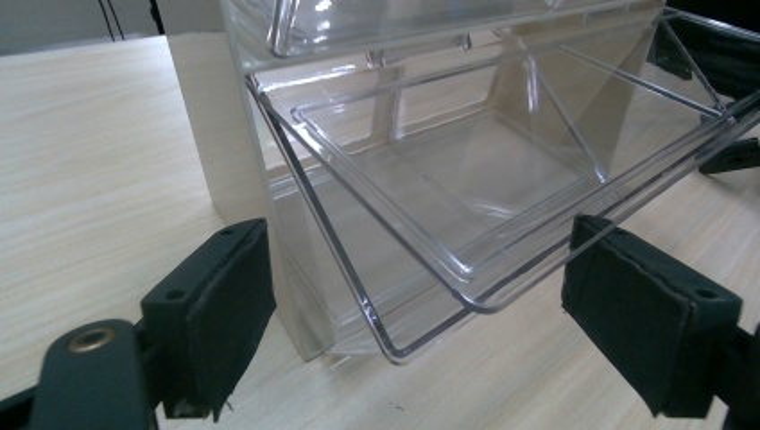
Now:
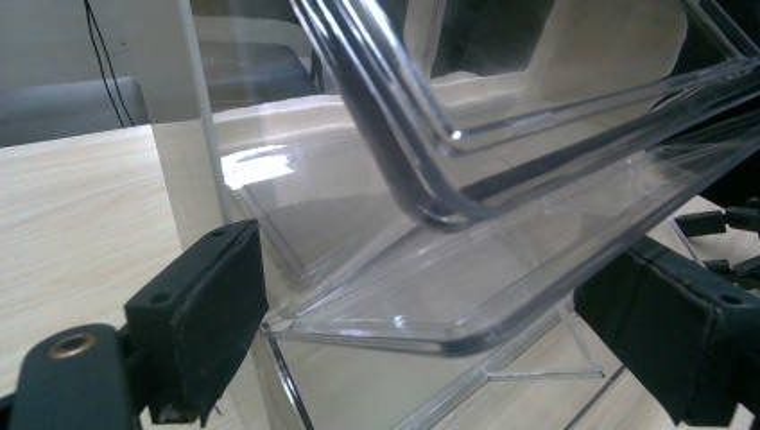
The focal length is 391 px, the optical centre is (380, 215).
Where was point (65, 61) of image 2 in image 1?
[72, 18]
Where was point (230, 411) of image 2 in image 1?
hidden
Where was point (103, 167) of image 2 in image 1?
[110, 72]
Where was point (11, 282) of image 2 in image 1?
[29, 162]
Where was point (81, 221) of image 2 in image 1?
[92, 115]
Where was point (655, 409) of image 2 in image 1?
hidden
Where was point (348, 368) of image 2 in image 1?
[360, 233]
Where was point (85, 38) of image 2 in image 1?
out of view
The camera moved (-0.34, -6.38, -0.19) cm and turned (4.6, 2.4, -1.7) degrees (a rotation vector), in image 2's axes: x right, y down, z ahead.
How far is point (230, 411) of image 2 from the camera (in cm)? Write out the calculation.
Match in image 1: hidden, so can't triangulate
Depth by eye ≈ 20.8 cm
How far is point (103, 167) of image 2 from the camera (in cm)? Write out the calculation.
Match in image 1: (110, 72)
Lens distortion: small
Corrected for the turn = (110, 72) rotated by (-4.6, -2.4, 1.7) degrees = (97, 95)
Parallax in y = 95 − 167 = -72 px
Pixels from centre = 95 − 215 = -120 px
Depth = (focal length × move down − pixels from centre × move ahead) / parallax = (391 × (-6.38) − (-120) × (-0.19)) / (-72) = (-2494.58 − 22.8) / (-72) = -2517.38 / (-72) = 35.0 cm
